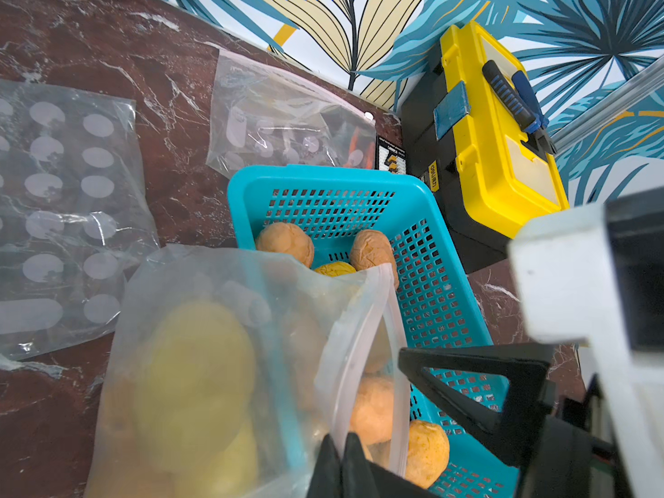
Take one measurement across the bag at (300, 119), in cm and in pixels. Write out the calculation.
True span ≈ 25.3 cm
Endpoints: (211, 112), (374, 126)
Apparent span = sqrt((374 - 211)^2 + (126 - 112)^2) = 164 px
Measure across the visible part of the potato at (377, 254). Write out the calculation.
True span ≈ 5.9 cm
Endpoints: (353, 243), (395, 263)
Apparent span = sqrt((395 - 353)^2 + (263 - 243)^2) = 47 px
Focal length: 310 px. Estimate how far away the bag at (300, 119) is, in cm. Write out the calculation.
Depth = focal length * true span / apparent span = 310 * 25.3 / 164 = 47.8 cm
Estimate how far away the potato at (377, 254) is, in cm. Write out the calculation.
Depth = focal length * true span / apparent span = 310 * 5.9 / 47 = 38.9 cm
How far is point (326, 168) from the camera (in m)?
0.319
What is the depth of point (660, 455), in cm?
7.0
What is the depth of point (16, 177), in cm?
27.4
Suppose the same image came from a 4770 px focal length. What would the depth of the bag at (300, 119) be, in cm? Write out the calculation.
Depth = focal length * true span / apparent span = 4770 * 25.3 / 164 = 735.9 cm
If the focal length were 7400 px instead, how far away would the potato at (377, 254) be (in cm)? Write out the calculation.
Depth = focal length * true span / apparent span = 7400 * 5.9 / 47 = 928.9 cm
